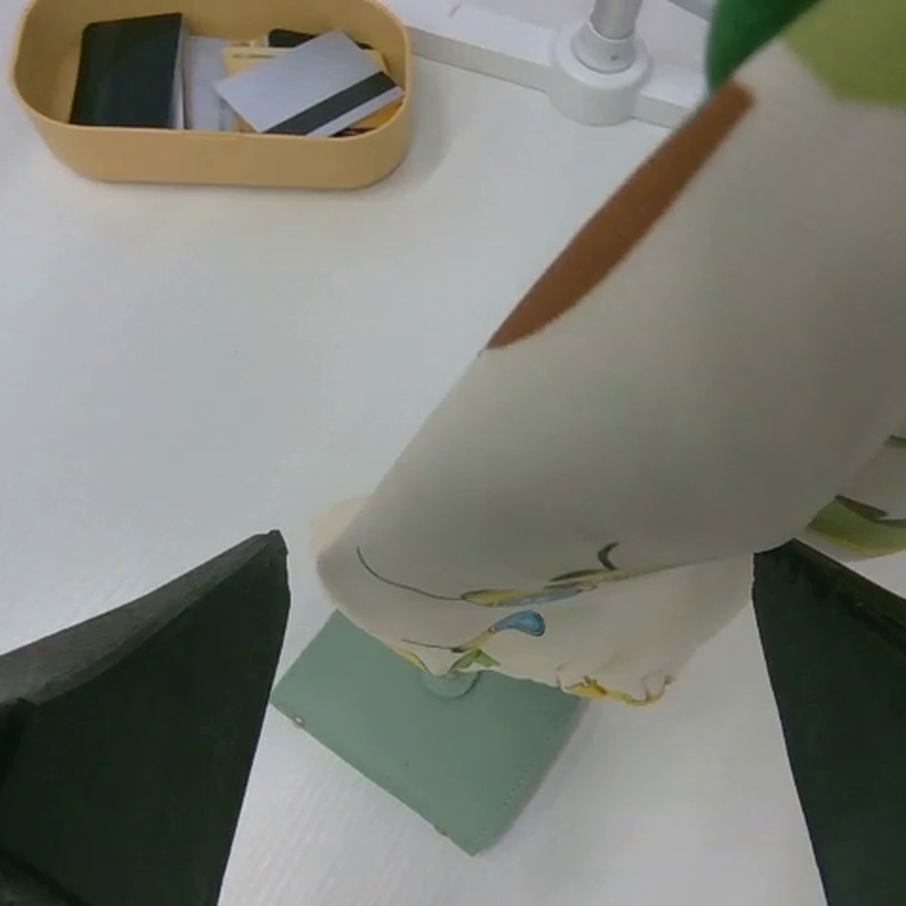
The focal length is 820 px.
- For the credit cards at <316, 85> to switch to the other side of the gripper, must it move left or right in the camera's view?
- Right
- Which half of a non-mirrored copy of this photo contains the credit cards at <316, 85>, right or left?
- Left
